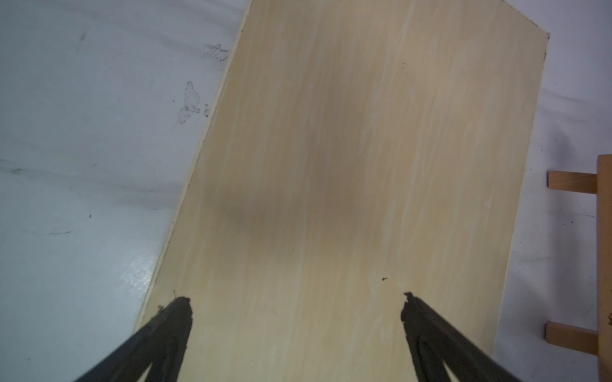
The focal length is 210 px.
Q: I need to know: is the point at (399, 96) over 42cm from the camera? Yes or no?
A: No.
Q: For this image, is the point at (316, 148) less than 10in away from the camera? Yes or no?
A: Yes.
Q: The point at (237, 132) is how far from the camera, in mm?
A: 154mm.
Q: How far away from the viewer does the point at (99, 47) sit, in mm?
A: 134mm.
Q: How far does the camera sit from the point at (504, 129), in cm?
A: 22.3cm.
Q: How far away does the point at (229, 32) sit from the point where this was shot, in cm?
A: 15.4cm.
